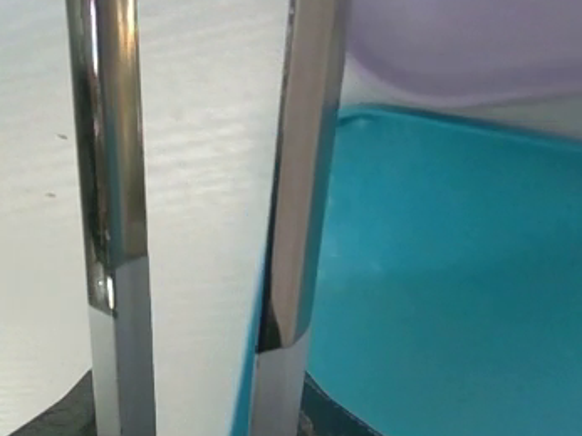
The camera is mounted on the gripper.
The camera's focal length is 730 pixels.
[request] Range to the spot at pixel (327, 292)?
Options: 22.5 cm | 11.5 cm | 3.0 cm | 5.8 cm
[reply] 22.5 cm
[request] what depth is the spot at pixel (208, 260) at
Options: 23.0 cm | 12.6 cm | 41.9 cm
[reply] 23.0 cm
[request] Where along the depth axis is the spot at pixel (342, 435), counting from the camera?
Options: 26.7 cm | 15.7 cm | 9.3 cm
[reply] 9.3 cm
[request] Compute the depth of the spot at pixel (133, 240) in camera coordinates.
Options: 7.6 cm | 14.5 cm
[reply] 7.6 cm
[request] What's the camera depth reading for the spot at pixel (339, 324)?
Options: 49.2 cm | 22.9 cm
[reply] 22.9 cm
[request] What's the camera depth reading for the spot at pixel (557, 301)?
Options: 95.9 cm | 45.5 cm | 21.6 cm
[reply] 21.6 cm
